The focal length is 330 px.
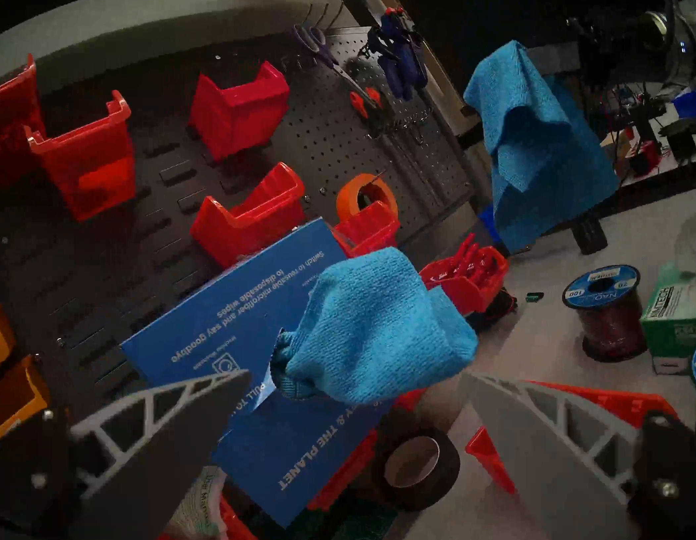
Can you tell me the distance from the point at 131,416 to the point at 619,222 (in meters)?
0.904

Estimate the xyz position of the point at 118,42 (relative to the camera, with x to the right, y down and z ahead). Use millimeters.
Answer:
(-467, -469, 556)

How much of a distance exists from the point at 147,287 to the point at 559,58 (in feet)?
1.729

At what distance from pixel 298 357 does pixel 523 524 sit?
10.38 inches

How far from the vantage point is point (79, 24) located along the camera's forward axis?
51.2 centimetres

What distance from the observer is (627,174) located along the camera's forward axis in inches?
32.21

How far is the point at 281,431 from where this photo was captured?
0.761 feet

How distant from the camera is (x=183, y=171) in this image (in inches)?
18.34

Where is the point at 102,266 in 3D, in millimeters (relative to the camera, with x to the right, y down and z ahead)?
(-320, -8, 388)

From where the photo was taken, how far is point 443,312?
7.73 inches

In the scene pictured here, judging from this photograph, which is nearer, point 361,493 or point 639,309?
point 639,309

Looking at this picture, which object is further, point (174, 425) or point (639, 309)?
point (639, 309)

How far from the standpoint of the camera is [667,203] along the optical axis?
57.9 cm

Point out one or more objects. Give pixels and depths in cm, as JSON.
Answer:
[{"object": "blue carton", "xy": [223, 324], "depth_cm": 22.2}]

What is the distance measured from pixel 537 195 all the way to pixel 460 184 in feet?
1.811

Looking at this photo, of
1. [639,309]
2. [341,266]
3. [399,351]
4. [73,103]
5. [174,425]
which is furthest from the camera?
[73,103]

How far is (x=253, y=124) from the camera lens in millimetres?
448

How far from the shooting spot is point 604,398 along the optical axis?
241 mm
